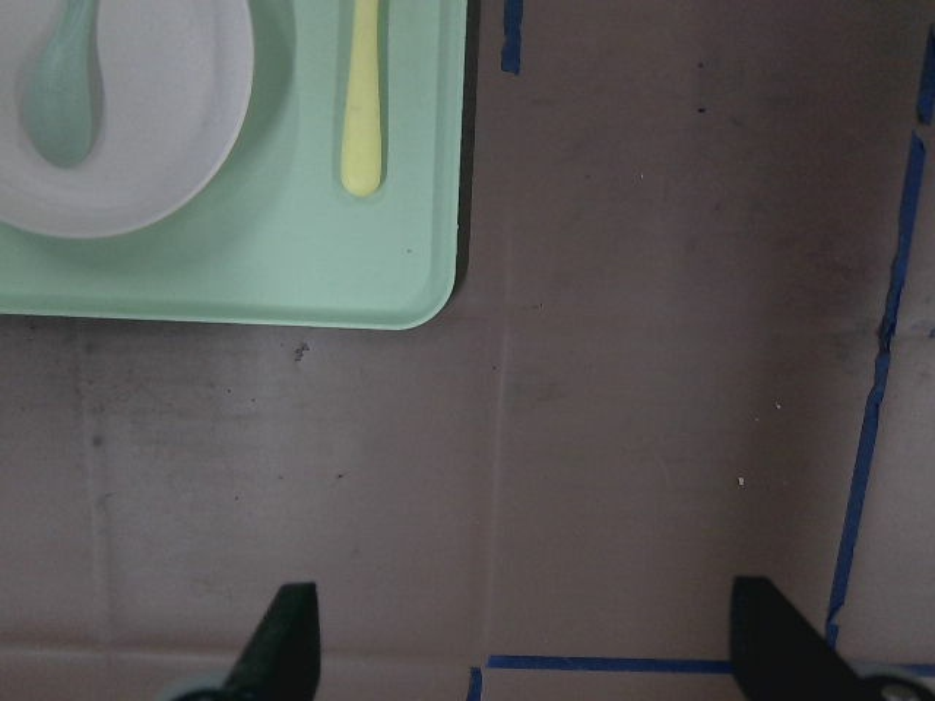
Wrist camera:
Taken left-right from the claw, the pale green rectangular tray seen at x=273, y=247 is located 127 mm to the left.
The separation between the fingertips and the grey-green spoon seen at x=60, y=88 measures 374 mm.
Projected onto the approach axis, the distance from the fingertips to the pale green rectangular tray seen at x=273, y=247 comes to 242 mm.
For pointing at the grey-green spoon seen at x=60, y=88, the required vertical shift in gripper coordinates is up.
